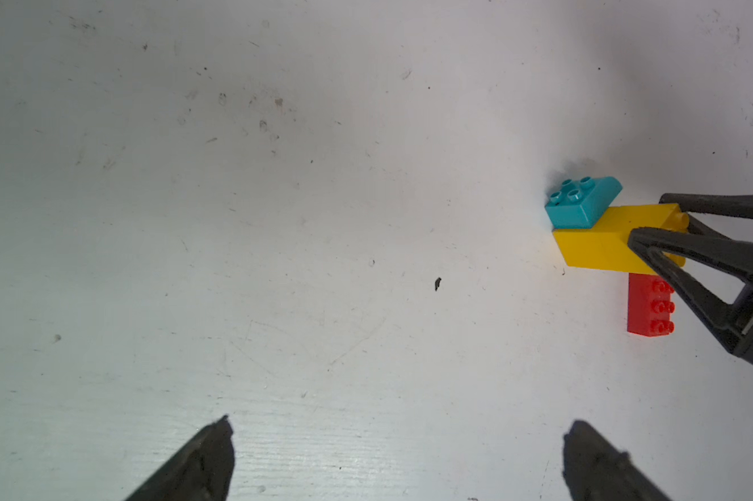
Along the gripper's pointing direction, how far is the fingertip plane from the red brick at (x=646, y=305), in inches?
8.1 inches
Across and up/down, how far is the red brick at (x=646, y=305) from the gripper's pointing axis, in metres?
right 0.217 metres, down 0.120 metres
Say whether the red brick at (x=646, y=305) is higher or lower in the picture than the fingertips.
higher
